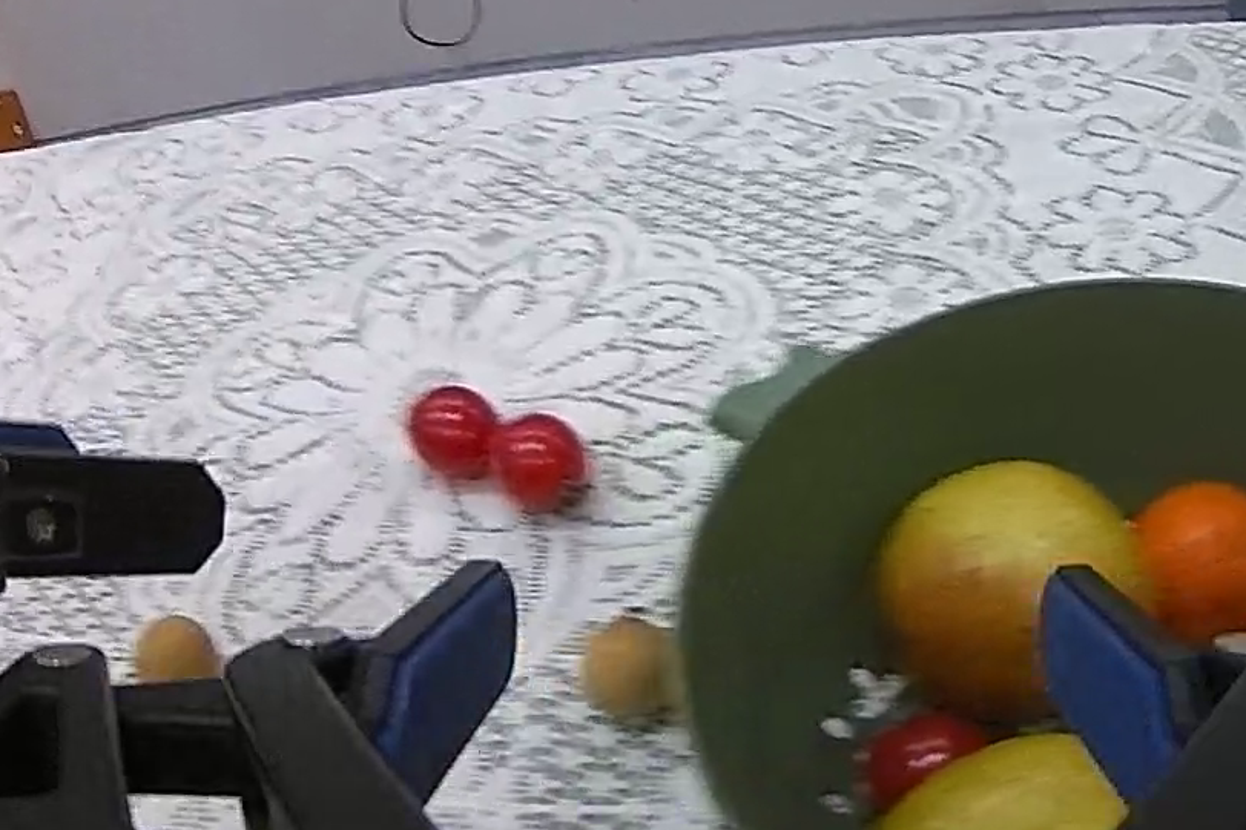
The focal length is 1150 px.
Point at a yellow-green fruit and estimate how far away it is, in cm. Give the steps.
Location: (964, 568)
Endpoints: (912, 676), (1093, 486)
Size in the image = sqrt((1093 - 912)^2 + (676 - 486)^2) = 262 px
Real size ≈ 6.1 cm
Depth = focal length * real size / size in the image = 1150 * 6.1 / 262 = 26.8 cm
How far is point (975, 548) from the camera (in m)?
0.251
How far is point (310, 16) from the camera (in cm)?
165.9
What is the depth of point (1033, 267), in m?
0.436
